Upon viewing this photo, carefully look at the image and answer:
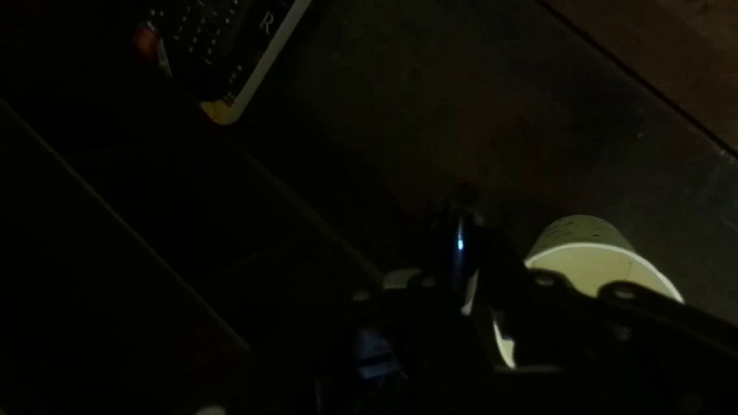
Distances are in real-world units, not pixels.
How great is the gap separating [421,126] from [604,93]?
123 millimetres

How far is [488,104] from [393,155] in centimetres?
7.9

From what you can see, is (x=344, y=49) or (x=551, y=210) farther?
(x=344, y=49)

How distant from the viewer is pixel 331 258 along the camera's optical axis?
0.40 m

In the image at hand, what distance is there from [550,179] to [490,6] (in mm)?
123

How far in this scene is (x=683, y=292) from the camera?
12.26 inches

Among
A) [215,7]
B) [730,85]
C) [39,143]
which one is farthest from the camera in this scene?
[215,7]

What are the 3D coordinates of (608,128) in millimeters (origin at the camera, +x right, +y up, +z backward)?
(155, 51, -306)

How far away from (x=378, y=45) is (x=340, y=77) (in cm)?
3.8

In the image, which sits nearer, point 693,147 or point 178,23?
point 693,147

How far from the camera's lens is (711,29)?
10.91 inches

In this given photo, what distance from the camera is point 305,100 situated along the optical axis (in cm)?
37.9

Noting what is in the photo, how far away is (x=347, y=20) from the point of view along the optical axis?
13.86 inches

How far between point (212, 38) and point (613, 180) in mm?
289

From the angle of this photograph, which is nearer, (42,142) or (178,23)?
(42,142)

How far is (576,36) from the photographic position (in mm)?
301

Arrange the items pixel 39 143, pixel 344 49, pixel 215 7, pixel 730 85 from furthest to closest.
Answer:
pixel 344 49 → pixel 215 7 → pixel 39 143 → pixel 730 85

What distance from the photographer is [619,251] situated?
0.714 feet

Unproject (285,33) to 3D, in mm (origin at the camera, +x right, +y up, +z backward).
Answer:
(-63, 131, -360)

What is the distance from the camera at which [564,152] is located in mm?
318

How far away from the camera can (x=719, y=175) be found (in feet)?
0.95

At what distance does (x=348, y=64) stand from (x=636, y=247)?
23.9 centimetres

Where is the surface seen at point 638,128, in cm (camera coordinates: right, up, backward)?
(17.1, 5.0, -30.0)
